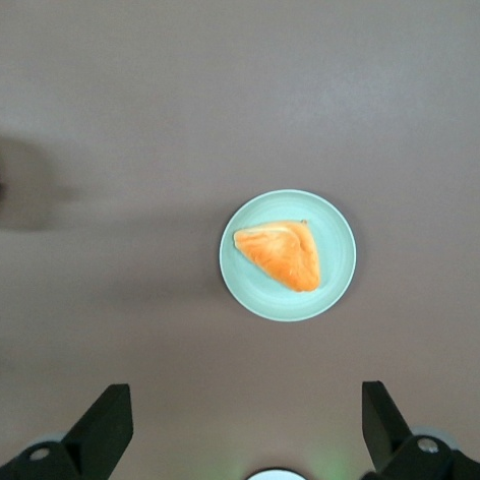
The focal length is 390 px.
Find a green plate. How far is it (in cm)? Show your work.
Location: (255, 290)
Edge pixels: (220, 255), (355, 255)
Size in the image = 355 - 220 = 135 px
Real size: about 20.0 cm
Depth = focal length * real size / size in the image = 390 * 20.0 / 135 = 57.8 cm
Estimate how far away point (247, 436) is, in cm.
66.8
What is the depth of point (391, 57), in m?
0.529
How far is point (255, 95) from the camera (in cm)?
54.2
